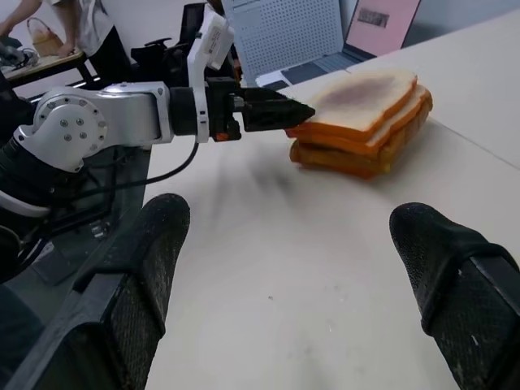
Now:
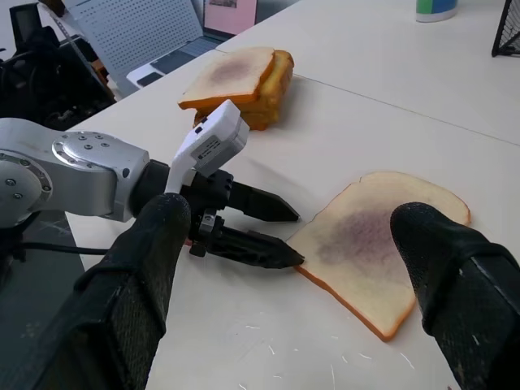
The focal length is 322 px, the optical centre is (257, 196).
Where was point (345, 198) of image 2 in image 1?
hidden
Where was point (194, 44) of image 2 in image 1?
[330, 59]
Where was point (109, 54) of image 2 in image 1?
[248, 55]
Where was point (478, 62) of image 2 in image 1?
out of view
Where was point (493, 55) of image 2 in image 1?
out of view
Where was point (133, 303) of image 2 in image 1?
on the gripper
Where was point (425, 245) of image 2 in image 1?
on the gripper
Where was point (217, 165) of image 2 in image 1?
moved
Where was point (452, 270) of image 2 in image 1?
on the gripper
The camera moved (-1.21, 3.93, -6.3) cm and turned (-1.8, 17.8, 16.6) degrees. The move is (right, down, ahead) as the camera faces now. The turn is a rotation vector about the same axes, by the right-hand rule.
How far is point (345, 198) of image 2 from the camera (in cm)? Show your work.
Same point in image 1: hidden, so can't triangulate
Depth by eye ≈ 29.2 cm
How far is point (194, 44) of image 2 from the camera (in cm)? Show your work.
Same point in image 1: (330, 59)
Lens distortion: small
Without the rotation = (330, 59) rotated by (1.8, -17.8, -16.6) degrees = (186, 46)
Shift in x = 186 - 194 = -8 px, too small to triangulate
Depth by eye ≈ 114.6 cm
